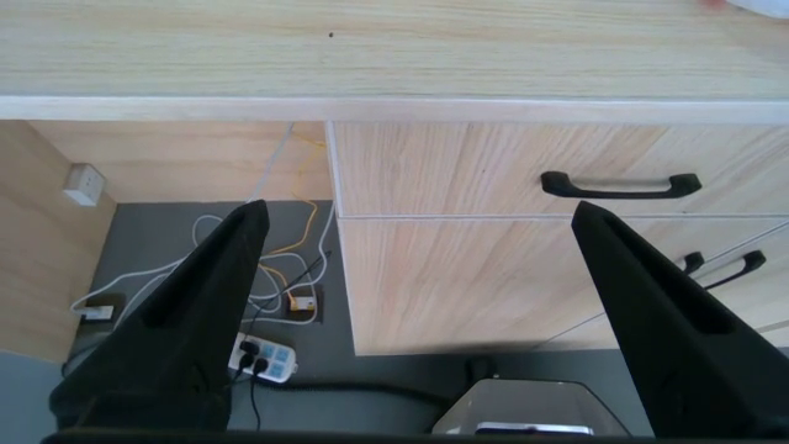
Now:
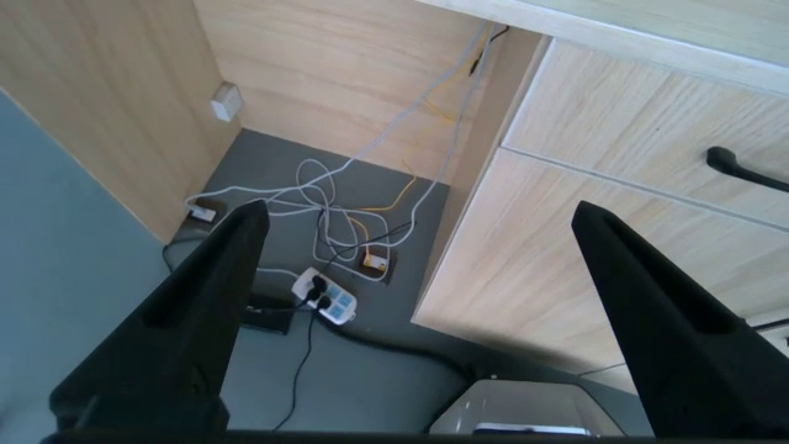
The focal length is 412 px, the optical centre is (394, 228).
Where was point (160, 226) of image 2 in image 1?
[49, 347]
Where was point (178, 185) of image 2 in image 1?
[55, 295]
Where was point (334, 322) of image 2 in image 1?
[277, 381]
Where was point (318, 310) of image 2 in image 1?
[256, 375]
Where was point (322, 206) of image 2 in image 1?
hidden
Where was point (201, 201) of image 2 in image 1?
[92, 301]
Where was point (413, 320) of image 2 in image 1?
[356, 352]
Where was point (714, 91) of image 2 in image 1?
[518, 131]
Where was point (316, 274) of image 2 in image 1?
[243, 339]
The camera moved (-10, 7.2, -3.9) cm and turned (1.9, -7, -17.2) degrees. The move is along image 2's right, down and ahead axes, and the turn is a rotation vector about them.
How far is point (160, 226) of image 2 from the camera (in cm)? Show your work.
Same point in image 1: (49, 347)
Lens distortion: small
With the camera's turn undone = (49, 347) rotated by (-1.9, 7, 17.2) degrees = (106, 259)
Shift in x = 106 - 160 = -54 px
Pixels from centre = 106 - 394 = -288 px
Depth = (focal length × move right - pixels from centre × move ahead) / shift = (412 × (-10) - (-288) × (-3.9)) / (-54) = (-4120 - 1123.2) / (-54) = -5243.2 / (-54) = 97.1 cm
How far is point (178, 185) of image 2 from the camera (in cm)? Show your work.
Same point in image 1: (55, 295)
Lens distortion: small
With the camera's turn undone = (55, 295) rotated by (-1.9, 7, 17.2) degrees = (125, 215)
Shift in x = 125 - 178 = -53 px
Pixels from centre = 125 - 394 = -269 px
Depth = (focal length × move right - pixels from centre × move ahead) / shift = (412 × (-10) - (-269) × (-3.9)) / (-53) = (-4120 - 1049.1) / (-53) = -5169.1 / (-53) = 97.5 cm
